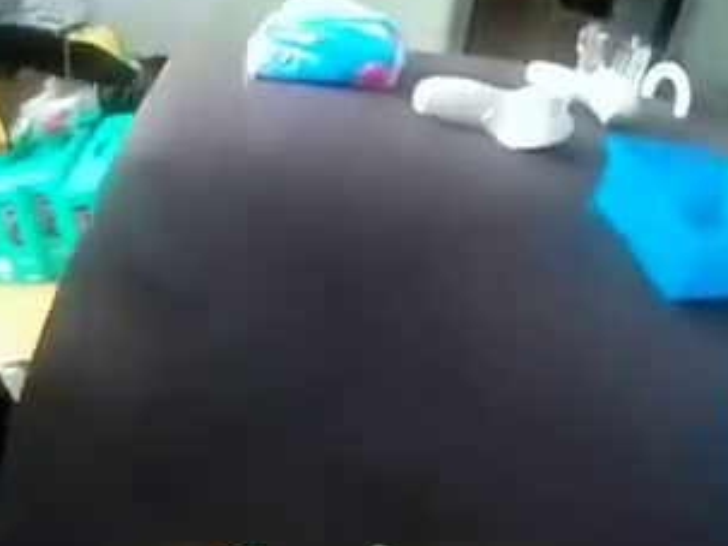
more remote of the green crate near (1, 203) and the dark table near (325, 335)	the green crate
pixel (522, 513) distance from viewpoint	17.7 cm
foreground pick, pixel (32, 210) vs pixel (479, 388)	pixel (479, 388)
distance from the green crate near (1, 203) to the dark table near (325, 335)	123.1 cm
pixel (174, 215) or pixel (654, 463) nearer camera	pixel (654, 463)
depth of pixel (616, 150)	32.3 cm
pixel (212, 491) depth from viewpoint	17.2 cm
